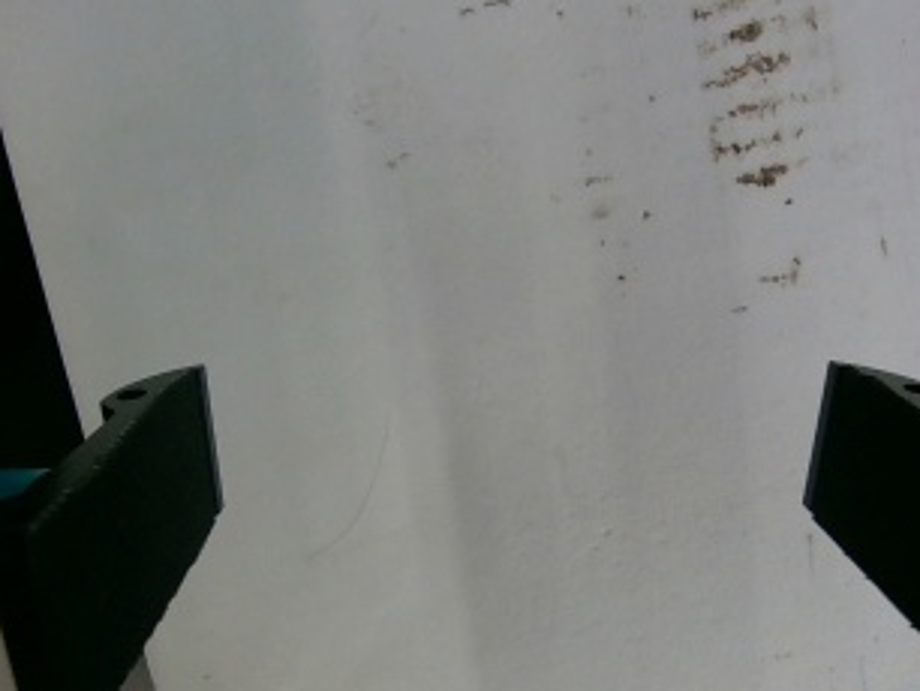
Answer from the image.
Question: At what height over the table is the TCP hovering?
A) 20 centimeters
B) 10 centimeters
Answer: B

